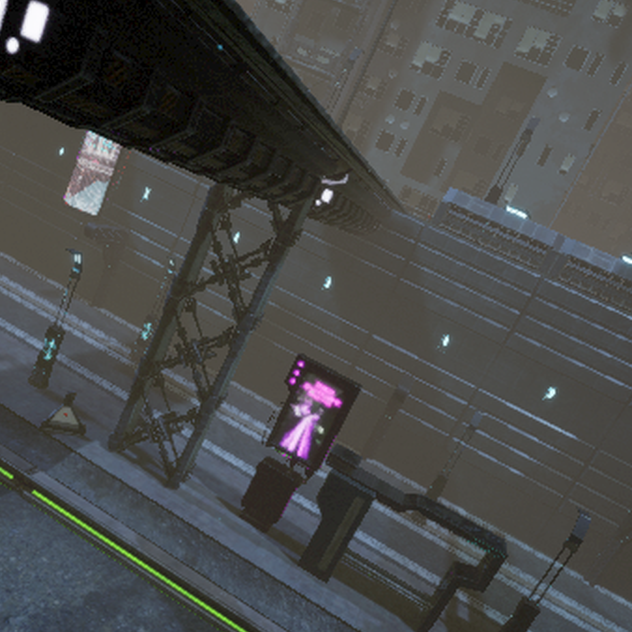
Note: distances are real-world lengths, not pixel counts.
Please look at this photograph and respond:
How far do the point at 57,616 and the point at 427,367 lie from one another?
70.3 feet

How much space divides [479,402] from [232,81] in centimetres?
2433

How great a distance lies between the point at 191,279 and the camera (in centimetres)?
1989

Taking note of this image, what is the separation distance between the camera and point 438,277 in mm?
30557

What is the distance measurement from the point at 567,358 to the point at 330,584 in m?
16.9

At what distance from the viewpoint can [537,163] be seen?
141 feet

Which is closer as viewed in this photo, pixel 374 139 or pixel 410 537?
pixel 410 537

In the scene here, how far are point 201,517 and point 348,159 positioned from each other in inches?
482

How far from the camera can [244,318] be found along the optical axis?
18.7 metres

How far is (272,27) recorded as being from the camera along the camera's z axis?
4620cm

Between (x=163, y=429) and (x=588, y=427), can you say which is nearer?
(x=163, y=429)

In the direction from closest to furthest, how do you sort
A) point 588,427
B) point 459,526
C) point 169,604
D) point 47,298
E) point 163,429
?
1. point 169,604
2. point 459,526
3. point 163,429
4. point 588,427
5. point 47,298

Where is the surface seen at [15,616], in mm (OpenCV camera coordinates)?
(-7235, 7251, 13181)

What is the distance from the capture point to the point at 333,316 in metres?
31.8

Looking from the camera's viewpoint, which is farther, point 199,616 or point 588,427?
point 588,427

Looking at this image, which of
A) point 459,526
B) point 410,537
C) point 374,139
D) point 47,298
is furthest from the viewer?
point 374,139

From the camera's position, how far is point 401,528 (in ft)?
83.2

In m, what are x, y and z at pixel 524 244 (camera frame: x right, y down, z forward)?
(9.73, -3.24, 30.08)

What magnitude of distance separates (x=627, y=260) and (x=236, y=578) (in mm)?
23920

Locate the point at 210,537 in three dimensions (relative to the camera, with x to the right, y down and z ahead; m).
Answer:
(-3.39, 7.08, 18.19)

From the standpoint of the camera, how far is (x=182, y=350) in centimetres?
1932

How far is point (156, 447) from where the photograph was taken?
21931 millimetres

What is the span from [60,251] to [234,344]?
857 inches
